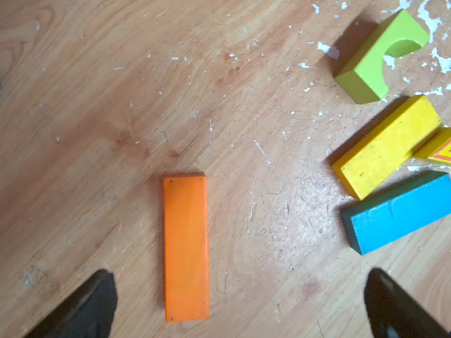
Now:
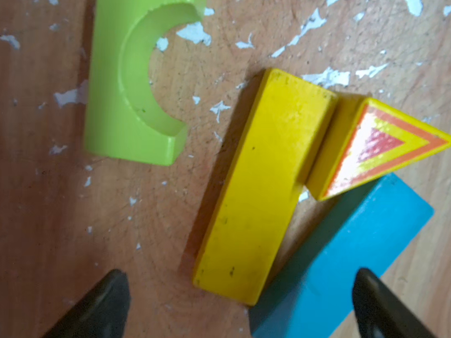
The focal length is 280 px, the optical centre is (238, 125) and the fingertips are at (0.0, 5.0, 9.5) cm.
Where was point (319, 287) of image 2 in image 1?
[393, 212]
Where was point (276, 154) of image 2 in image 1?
[407, 131]
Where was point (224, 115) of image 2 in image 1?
[382, 103]
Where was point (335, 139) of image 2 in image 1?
[438, 139]
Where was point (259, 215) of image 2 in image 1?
[387, 155]
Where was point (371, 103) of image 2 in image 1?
out of view
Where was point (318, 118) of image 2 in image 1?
[432, 128]
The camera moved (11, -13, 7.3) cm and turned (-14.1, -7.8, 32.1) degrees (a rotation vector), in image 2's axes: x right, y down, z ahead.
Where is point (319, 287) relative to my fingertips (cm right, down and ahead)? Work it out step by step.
In image 1: (393, 212)
Lens distortion: small
With the camera's turn undone = (393, 212) rotated by (14.1, 7.8, -32.1) degrees = (450, 35)
Disparity in y = 35 - 287 = -252 px
Pixels from centre = 35 - 125 = -90 px
Depth = (focal length · move down - pixels from centre · move ahead) / disparity = (280 · (-13) - (-90) · 7.3) / (-252) = (-3640 - (-657)) / (-252) = -2983 / (-252) = 11.8 cm
Right of the camera ≈ 3.4 cm
Down from the camera ≈ 6.4 cm
Offset = (right, down, depth) - fingertips = (3.4, 6.4, 11.8) - (0.0, 5.0, 9.5) = (3.4, 1.4, 2.3) cm
If I closed now, would that point be between the fingertips? no
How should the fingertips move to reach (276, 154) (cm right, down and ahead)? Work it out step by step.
In image 1: (407, 131)
Lens distortion: small
With the camera's turn undone = (407, 131) rotated by (14.1, 7.8, -32.1) degrees = (429, -59)
Disparity in y = -59 - 154 = -213 px
Pixels from centre = -59 - 125 = -184 px
Depth = (focal length · move down - pixels from centre · move ahead) / disparity = (280 · (-13) - (-184) · 7.3) / (-213) = (-3640 - (-1343.2)) / (-213) = -2296.8 / (-213) = 10.8 cm
Right of the camera = (x - centre x) · depth / focal length = (276 - 238) · 10.8 / 280 = 1.5 cm
Down from the camera = (y - centre y) · depth / focal length = (154 - 125) · 10.8 / 280 = 1.1 cm
Offset = (right, down, depth) - fingertips = (1.5, 1.1, 10.8) - (0.0, 5.0, 9.5) = (1.5, -3.9, 1.3) cm
If I closed now, would that point be between the fingertips? no
